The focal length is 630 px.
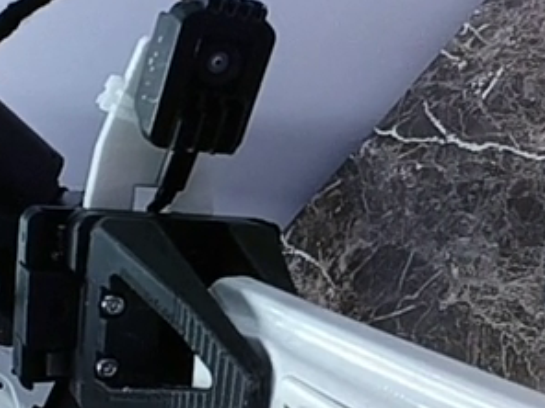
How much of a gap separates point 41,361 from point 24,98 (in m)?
0.501

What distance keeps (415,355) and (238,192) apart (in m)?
0.618

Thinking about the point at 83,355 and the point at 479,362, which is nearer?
the point at 83,355

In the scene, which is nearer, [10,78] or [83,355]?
[83,355]

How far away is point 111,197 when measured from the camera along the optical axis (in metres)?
0.226

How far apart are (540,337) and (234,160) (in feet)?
1.431

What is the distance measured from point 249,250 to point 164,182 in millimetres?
42

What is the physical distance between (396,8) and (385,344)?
0.647m

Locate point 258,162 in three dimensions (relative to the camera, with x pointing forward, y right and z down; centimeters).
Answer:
(72.9, -1.6, -4.8)

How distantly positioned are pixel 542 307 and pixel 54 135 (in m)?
0.520

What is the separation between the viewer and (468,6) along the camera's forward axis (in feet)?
2.394

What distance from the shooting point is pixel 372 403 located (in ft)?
0.394

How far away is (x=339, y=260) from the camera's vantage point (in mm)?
590

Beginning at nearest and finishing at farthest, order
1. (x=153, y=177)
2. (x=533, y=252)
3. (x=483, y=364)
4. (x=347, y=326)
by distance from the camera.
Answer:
(x=347, y=326) < (x=153, y=177) < (x=483, y=364) < (x=533, y=252)

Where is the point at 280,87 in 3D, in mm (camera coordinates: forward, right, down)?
(708, 10, -132)

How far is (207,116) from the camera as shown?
20.9 cm

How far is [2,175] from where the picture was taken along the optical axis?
0.252m

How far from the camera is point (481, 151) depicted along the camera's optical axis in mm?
522

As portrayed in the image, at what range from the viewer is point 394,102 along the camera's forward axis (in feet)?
2.444

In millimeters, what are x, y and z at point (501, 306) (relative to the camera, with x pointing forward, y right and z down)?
(403, 155, 68)

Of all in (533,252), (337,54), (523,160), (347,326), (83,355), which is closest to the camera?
(347,326)

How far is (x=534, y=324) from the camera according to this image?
1.218 feet

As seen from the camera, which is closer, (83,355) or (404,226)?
(83,355)
